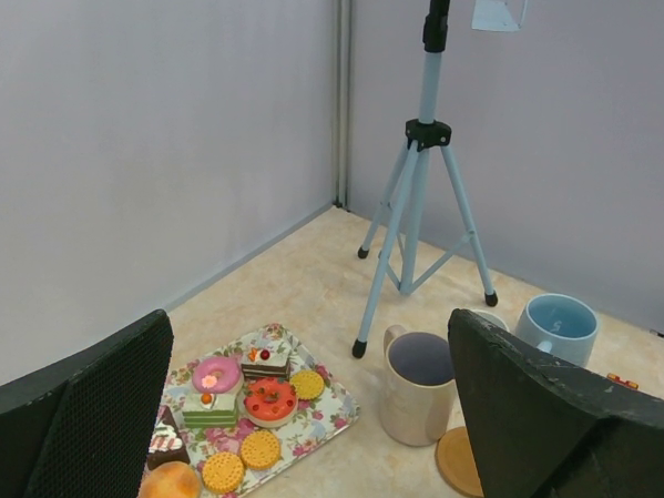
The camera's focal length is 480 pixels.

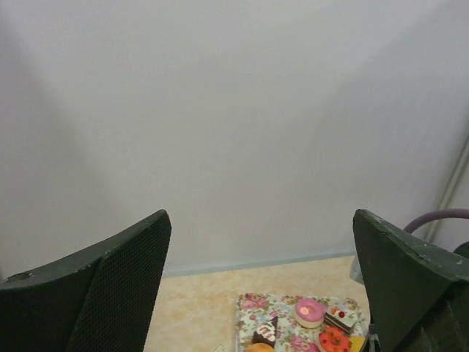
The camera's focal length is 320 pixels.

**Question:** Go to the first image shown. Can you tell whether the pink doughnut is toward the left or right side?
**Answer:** left

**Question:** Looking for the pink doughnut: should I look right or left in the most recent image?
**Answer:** right

